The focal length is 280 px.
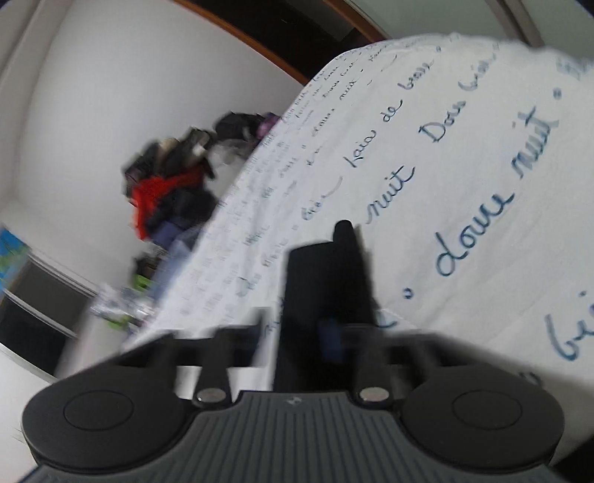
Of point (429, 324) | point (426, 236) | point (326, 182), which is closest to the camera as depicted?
point (429, 324)

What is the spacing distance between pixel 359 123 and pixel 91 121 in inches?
108.98

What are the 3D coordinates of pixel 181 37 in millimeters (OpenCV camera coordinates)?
(-928, -1740, 1605)

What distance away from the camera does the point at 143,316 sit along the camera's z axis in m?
1.090

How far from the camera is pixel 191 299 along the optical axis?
49.6cm

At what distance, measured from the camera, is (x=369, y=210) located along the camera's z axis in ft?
0.606

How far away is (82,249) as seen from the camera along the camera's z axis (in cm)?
259.9

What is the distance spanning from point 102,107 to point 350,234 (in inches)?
108.20

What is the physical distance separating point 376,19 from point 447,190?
1172mm

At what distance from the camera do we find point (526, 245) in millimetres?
84

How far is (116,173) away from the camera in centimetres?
218.6

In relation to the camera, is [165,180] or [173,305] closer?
[173,305]

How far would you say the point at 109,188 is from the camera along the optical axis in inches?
89.06

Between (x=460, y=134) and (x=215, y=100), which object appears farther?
(x=215, y=100)

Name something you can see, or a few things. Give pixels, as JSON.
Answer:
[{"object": "black cloth", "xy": [327, 282]}]

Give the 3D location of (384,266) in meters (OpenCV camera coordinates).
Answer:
(0.051, 0.009, 0.152)

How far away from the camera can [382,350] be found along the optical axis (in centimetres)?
7.8

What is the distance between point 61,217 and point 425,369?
11.700 ft
